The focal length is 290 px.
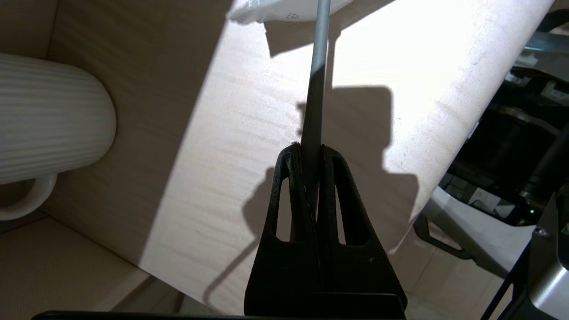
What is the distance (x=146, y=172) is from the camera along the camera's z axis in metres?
0.258

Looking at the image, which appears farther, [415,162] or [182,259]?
[182,259]

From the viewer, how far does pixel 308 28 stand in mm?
217

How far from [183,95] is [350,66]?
5.32 inches

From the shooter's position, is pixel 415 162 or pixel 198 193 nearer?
pixel 415 162

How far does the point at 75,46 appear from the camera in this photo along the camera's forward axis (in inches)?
9.78

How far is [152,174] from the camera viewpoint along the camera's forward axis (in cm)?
25.8

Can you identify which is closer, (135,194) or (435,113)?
(435,113)

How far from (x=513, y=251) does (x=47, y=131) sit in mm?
879

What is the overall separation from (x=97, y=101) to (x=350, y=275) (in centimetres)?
24.4

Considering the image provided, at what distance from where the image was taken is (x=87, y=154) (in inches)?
9.30

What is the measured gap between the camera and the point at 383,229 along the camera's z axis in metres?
0.228

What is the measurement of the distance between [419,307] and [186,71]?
3.610ft

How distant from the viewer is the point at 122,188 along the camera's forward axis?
0.875 ft

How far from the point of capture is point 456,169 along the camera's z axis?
71.2 centimetres

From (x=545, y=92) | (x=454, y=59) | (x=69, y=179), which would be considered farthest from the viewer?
(x=545, y=92)

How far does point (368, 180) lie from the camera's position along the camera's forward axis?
22.2cm

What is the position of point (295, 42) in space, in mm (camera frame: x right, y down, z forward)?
(8, -93, 219)

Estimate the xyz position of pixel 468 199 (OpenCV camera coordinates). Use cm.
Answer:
(44.4, 8.5, 69.2)

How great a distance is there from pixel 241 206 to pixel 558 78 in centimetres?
72.5

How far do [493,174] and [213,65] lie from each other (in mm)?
735

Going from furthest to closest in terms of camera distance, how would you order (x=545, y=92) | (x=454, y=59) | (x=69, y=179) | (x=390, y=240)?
(x=545, y=92), (x=69, y=179), (x=390, y=240), (x=454, y=59)

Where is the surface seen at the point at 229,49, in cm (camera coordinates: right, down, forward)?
(-4.3, -9.0, 22.6)
